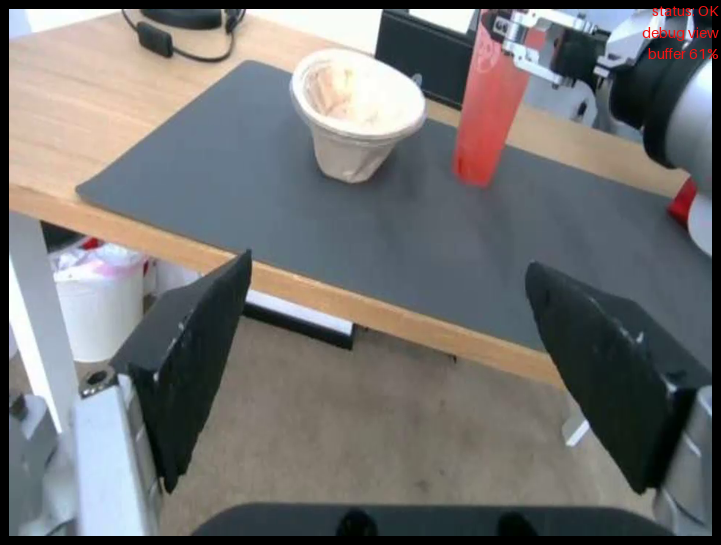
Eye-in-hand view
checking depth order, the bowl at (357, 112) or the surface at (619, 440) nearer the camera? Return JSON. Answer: {"estimate": "surface at (619, 440)"}
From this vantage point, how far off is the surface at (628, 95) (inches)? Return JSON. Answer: {"estimate_in": 11.1}
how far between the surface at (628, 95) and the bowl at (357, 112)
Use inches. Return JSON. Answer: {"estimate_in": 11.6}
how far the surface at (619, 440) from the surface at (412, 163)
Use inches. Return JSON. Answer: {"estimate_in": 16.4}
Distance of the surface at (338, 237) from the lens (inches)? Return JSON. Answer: {"estimate_in": 13.5}
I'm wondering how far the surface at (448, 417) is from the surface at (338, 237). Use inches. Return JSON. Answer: {"estimate_in": 39.6}
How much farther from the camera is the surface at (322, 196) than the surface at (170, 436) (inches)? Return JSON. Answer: {"estimate_in": 11.6}
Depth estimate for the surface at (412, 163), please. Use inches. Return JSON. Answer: {"estimate_in": 18.8}
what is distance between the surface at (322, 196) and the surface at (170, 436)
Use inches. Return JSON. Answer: {"estimate_in": 12.2}
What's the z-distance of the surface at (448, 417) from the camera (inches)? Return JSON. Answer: {"estimate_in": 47.7}
